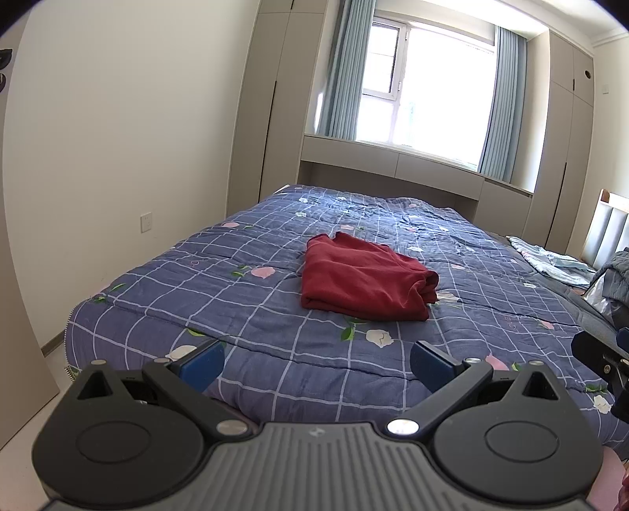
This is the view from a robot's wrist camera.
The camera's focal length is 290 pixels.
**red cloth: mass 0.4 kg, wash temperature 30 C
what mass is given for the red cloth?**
0.4 kg

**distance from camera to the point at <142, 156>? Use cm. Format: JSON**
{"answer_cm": 113.8}

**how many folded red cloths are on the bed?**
There is one folded red cloth on the bed.

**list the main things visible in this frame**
A bed with a patterned cover, a folded red cloth, a window with curtains, tall cabinets, a wall switch or socket plate, and the black gripper in the foreground.

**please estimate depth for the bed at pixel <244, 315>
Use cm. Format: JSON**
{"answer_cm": 36.9}

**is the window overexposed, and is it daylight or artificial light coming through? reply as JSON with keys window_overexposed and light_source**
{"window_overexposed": true, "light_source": "daylight"}

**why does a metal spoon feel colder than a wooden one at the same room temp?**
Metal conducts heat away from your hand faster than wood does.

